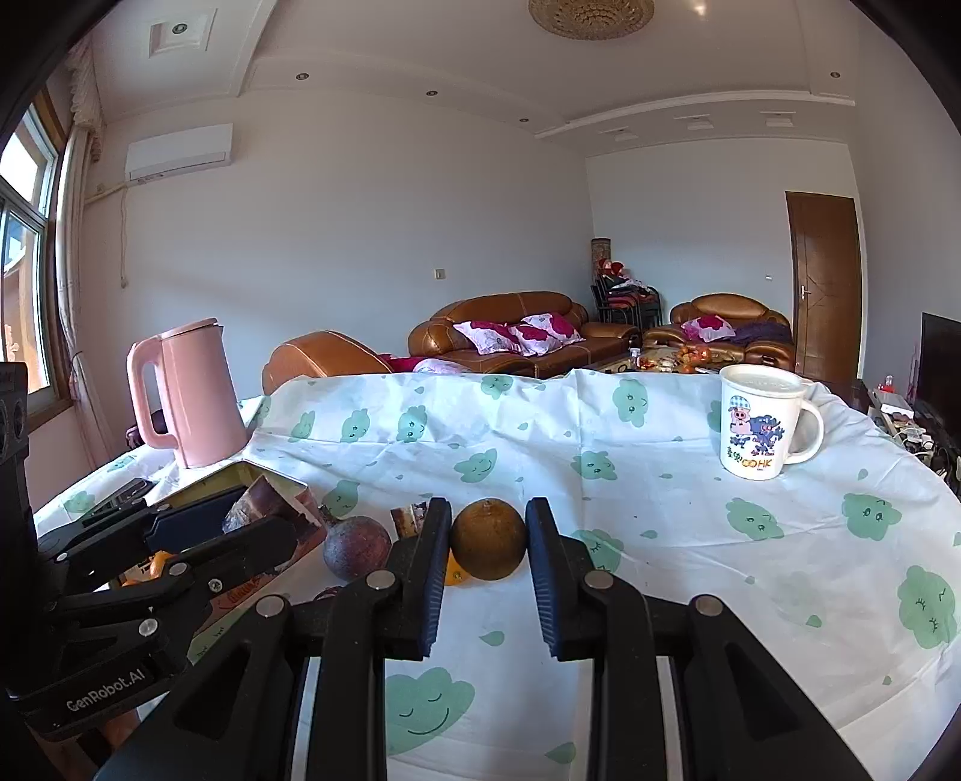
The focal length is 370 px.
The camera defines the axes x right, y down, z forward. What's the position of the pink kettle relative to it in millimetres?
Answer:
(-435, -35, 419)
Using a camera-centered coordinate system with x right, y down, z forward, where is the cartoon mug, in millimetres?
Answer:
(249, 6, 269)
